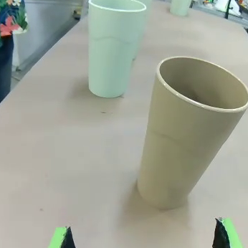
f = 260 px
<question>If you measured from the camera, would the brown desk located at column 24, row 161 or the tan cup located at column 192, row 133 be closer? Return JSON.</question>
<answer>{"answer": "tan cup"}</answer>
<question>I'm about to grab the tan cup located at column 192, row 133. How wide is it (inches)? Return JSON.</question>
<answer>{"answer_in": 2.9}</answer>
